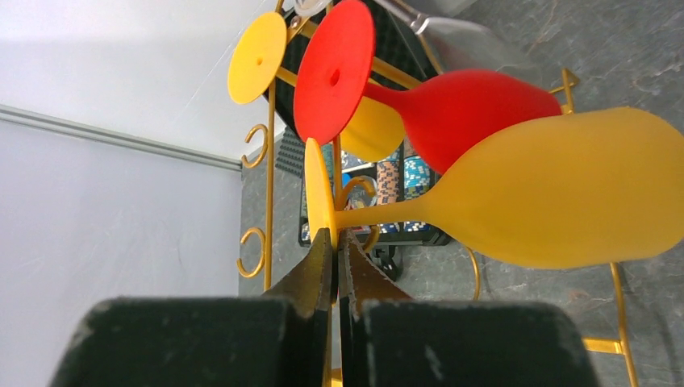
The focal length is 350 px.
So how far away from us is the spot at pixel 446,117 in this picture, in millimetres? About 202 millimetres
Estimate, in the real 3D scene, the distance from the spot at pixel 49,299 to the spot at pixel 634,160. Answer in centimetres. About 104.8 centimetres
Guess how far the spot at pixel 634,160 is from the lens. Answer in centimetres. About 13.1 centimetres
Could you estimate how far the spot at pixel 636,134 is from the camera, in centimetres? About 13.6 centimetres
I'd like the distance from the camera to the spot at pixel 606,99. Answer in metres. About 0.378 metres
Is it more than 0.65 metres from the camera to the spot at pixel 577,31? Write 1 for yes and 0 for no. 0
